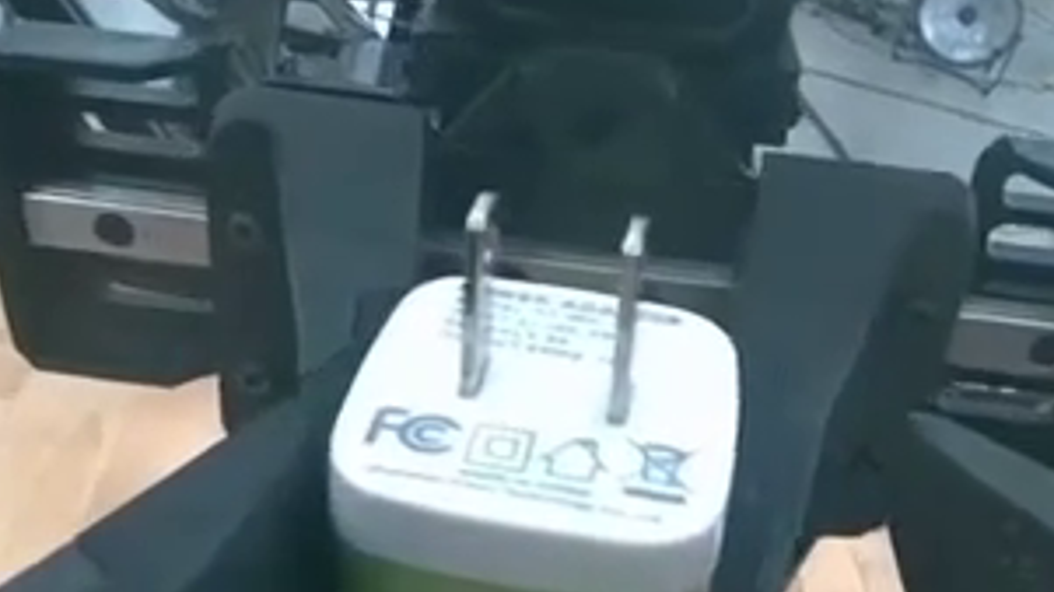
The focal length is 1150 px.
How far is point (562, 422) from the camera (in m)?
0.09
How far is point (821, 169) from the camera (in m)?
0.15
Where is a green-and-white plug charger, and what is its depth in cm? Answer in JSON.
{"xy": [534, 436], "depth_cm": 9.3}
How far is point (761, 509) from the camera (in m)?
0.13
